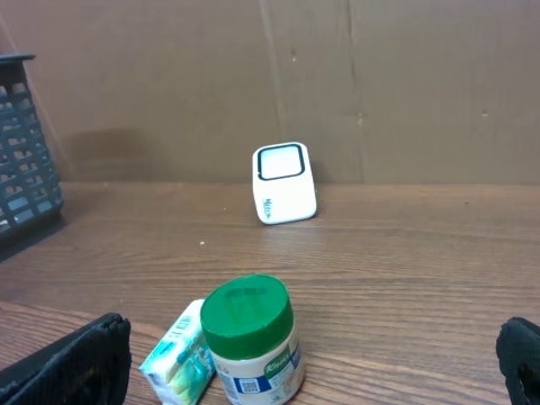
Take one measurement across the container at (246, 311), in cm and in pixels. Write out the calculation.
Actual size: about 6.1 cm
Edge pixels: (210, 352), (296, 332)
Size in pixels = sqrt((296 - 210)^2 + (352 - 332)^2) = 88 px
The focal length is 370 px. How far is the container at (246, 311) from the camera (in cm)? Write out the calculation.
Depth = focal length * actual size / size in pixels = 370 * 6.1 / 88 = 25.6 cm
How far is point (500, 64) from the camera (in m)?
0.509
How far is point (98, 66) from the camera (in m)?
0.740
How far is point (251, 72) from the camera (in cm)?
63.5
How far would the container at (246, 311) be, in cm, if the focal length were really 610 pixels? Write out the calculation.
Depth = focal length * actual size / size in pixels = 610 * 6.1 / 88 = 42.3 cm
